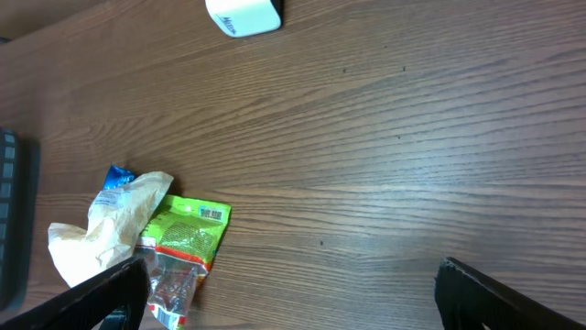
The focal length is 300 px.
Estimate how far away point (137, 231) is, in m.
0.381
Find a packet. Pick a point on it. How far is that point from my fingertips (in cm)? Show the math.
Where the fingertips would meet: at (289, 272), depth ≈ 9.5 cm
Packet: at (181, 234), depth ≈ 39.0 cm
Ahead = object depth - fingertip depth = 39.0 - 9.5 = 29.5 cm
Right of the fingertips ≈ -14.3 cm
Down from the fingertips ≈ 5.8 cm
Total distance = sqrt(ahead^2 + right^2 + down^2) = sqrt(29.5^2 + (-14.3)^2 + 5.8^2) = 33.3 cm
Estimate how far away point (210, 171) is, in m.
0.414
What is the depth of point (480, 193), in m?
0.279
